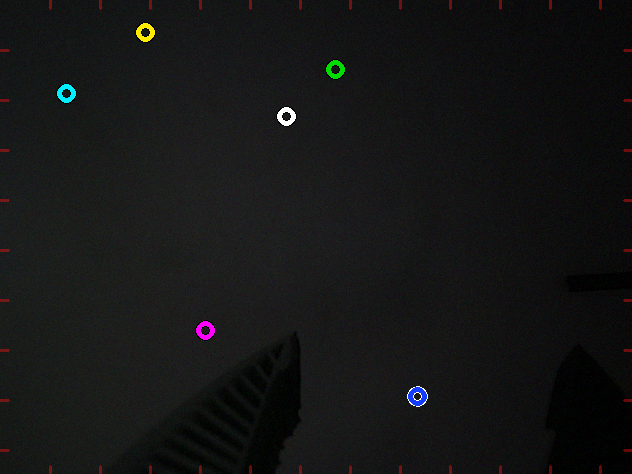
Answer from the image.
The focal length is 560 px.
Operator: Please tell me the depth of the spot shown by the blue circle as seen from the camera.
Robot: 14.9 centimetres
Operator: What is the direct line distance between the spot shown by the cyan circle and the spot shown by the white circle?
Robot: 6.6 centimetres
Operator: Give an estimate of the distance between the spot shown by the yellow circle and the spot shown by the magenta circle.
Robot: 8.9 centimetres
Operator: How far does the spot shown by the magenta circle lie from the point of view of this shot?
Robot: 15.6 centimetres
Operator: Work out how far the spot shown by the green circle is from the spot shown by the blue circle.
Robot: 9.3 centimetres
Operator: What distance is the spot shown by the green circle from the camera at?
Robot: 16.0 centimetres
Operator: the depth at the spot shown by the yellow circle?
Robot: 16.7 centimetres
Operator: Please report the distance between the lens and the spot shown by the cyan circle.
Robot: 16.7 centimetres
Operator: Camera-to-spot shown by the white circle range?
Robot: 16.0 centimetres
